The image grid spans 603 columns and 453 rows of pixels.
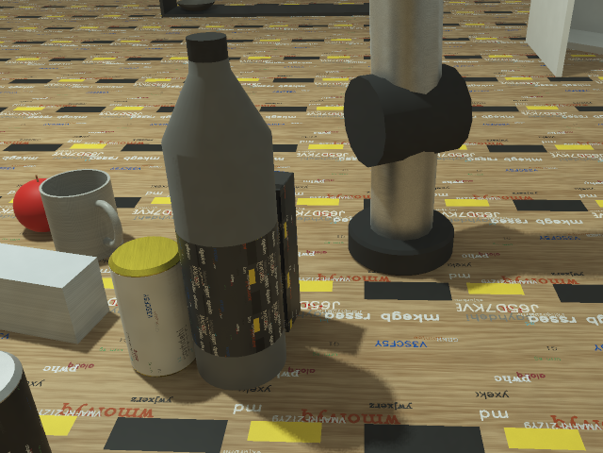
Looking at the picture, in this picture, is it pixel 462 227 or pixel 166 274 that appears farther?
pixel 462 227

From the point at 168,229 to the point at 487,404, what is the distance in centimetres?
48.9

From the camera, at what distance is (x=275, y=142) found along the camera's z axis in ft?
3.673

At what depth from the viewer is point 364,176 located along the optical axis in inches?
38.26

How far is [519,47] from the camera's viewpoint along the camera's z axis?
1695 mm

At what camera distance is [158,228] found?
0.847 metres

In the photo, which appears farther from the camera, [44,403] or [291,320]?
[291,320]

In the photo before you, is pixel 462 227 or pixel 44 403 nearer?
pixel 44 403

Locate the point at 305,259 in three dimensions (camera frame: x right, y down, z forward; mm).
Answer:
(6, 41, 764)

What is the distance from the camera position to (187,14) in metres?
2.236

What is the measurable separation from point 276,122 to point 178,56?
647mm

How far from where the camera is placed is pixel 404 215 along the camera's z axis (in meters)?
0.709

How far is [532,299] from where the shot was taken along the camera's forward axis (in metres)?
0.670

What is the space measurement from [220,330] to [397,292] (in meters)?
0.240

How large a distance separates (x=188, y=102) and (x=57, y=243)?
401 mm

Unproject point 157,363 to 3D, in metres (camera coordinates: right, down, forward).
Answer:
(-0.134, 0.128, 0.576)

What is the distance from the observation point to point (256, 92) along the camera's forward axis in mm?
1392
